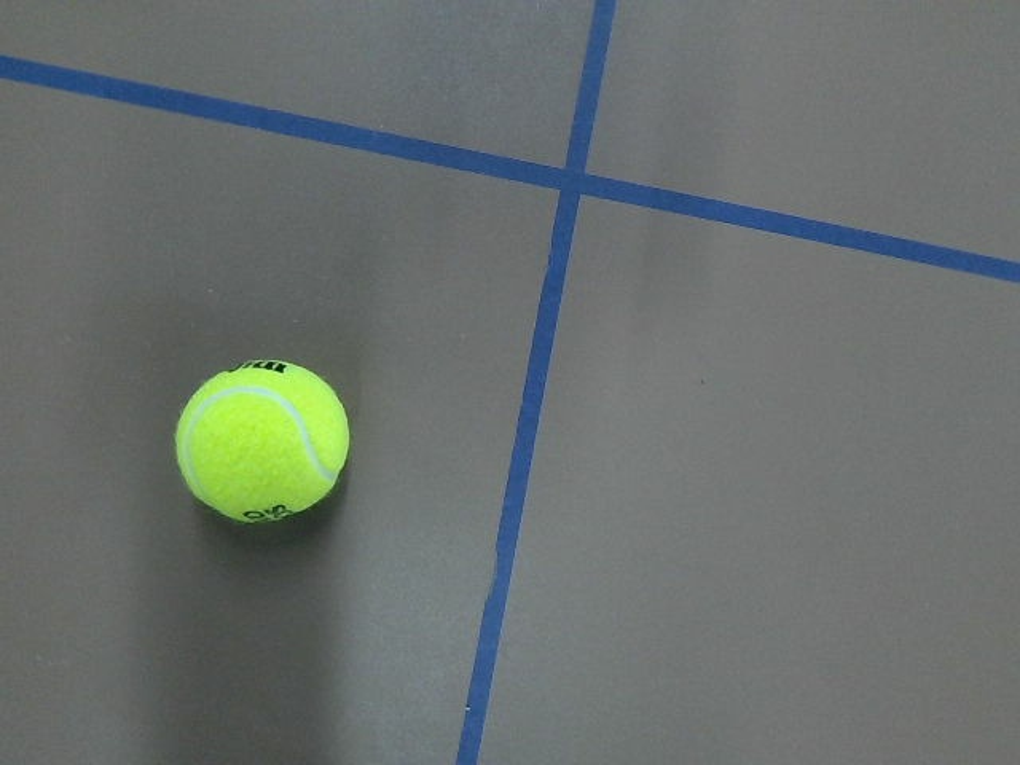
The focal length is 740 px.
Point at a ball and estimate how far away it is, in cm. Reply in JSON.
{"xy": [263, 437], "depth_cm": 28.7}
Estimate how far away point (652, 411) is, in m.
0.365
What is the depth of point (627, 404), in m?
0.364
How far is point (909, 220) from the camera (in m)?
0.373
